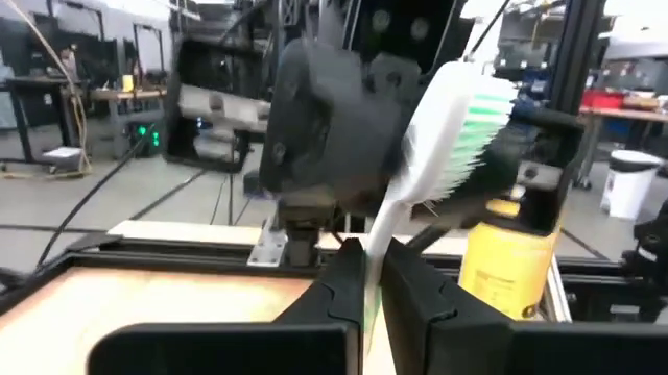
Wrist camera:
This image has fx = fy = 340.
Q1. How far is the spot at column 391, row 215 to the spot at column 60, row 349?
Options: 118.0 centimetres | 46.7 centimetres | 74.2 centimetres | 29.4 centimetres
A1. 46.7 centimetres

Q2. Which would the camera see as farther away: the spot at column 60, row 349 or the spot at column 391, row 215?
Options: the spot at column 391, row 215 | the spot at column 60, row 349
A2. the spot at column 60, row 349

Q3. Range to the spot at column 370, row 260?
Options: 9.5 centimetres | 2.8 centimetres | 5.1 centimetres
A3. 9.5 centimetres

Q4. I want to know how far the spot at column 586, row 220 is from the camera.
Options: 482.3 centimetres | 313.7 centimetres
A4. 313.7 centimetres

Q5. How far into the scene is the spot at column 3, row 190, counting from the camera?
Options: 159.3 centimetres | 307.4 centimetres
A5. 307.4 centimetres

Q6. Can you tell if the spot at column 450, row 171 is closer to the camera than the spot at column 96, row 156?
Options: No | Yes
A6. Yes

